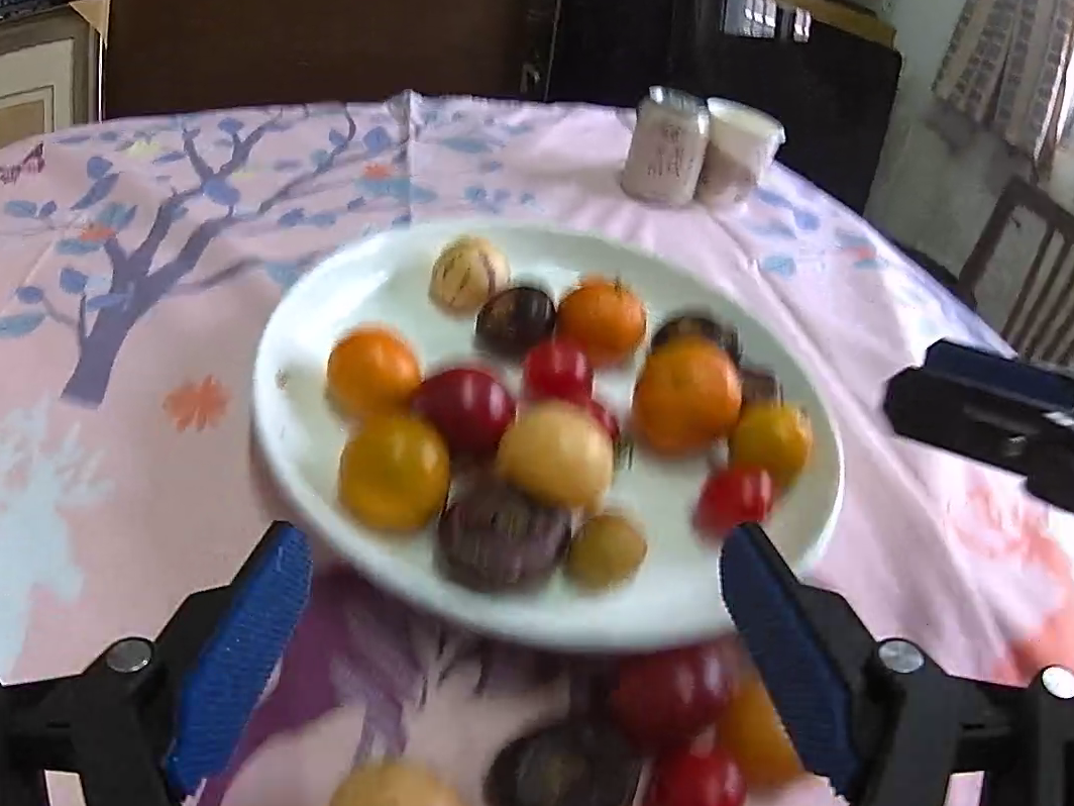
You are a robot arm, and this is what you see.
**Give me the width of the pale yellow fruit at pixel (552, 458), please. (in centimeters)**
~4.2 cm

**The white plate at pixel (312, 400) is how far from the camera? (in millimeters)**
~248 mm

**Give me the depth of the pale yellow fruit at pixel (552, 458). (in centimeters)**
~21.4 cm

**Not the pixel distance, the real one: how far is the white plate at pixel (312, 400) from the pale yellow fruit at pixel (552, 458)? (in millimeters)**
~104 mm

